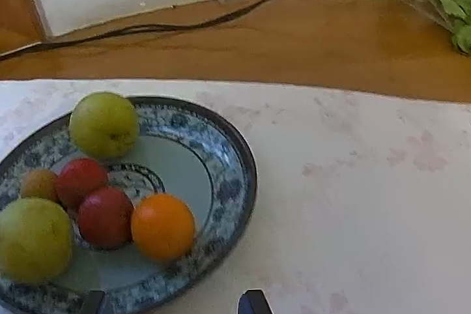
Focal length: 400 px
Question: Which one is closer up, the blue-patterned plate or the orange at pixel <161, 223>?
Answer: the orange

Question: How wide is the orange at pixel <161, 223>, for grasping purposes in centimeters?
Answer: 3.1 cm

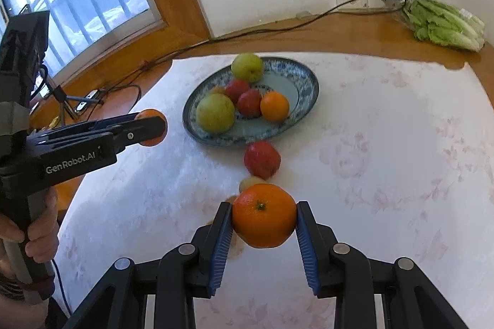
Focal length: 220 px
Question: Which one is closer up, the red fruit at pixel <262, 160> or the blue-patterned plate?
Answer: the red fruit

Question: How wide is the red fruit at pixel <262, 160>, for grasping purposes in centimeters?
Answer: 3.4 cm

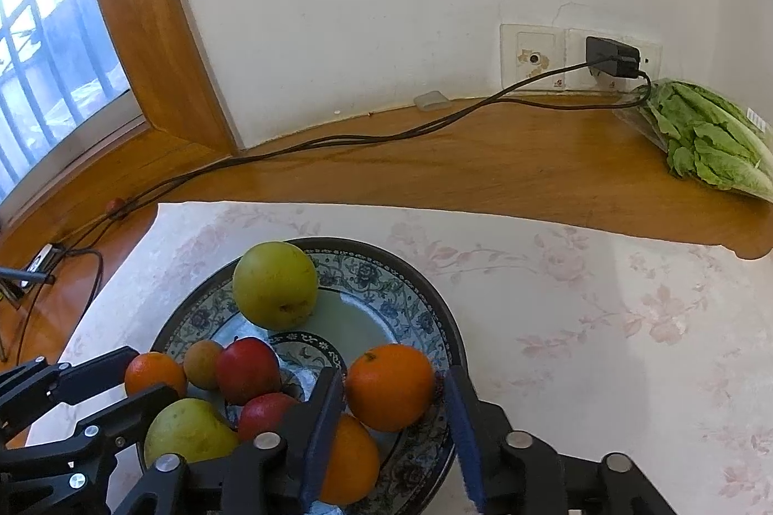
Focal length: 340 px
Question: Which one is closer up, the blue-patterned plate or the orange at pixel <390, 382>?
Answer: the orange

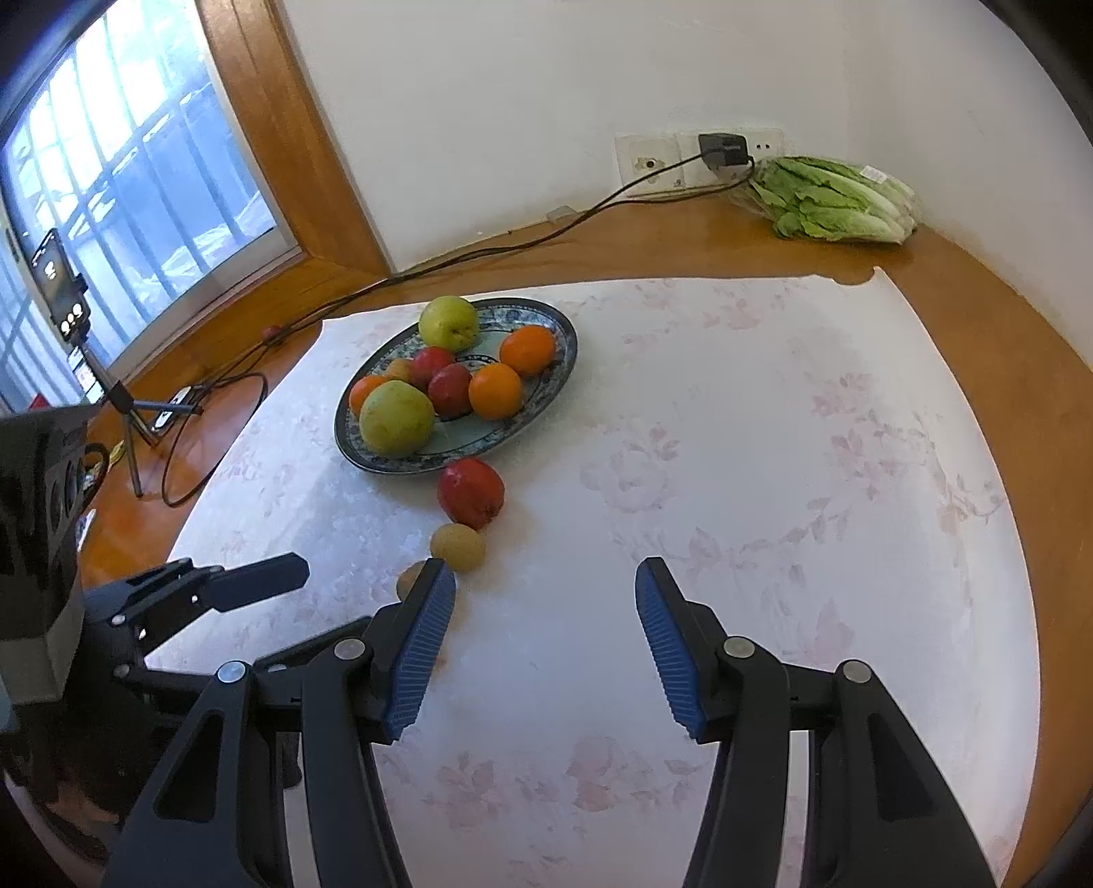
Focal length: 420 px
Question: Which one is closer up, the fruit plate or the red fruit at pixel <472, 491>?
Answer: the red fruit

